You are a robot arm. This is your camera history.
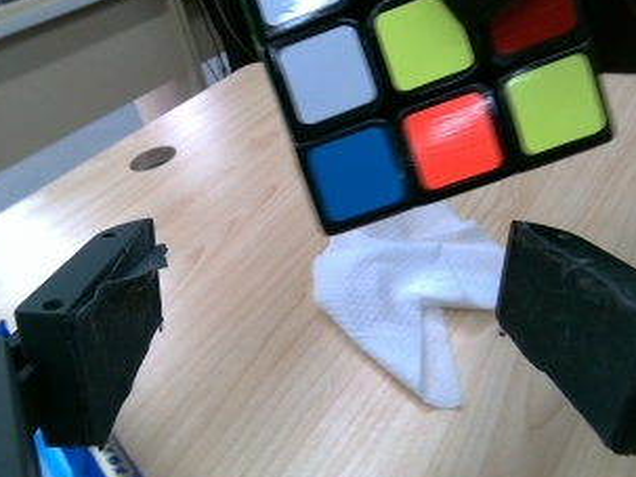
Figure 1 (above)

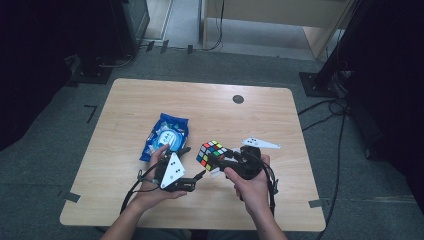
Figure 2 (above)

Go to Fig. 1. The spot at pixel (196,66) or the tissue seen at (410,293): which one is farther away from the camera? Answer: spot at pixel (196,66)
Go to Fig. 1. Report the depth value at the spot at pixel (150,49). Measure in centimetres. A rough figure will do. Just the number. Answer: 167
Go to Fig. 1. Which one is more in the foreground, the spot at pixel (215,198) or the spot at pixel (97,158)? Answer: spot at pixel (215,198)
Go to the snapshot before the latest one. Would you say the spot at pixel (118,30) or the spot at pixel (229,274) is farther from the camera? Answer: spot at pixel (118,30)
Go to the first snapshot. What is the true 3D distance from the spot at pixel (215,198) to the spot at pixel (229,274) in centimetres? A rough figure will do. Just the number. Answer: 10
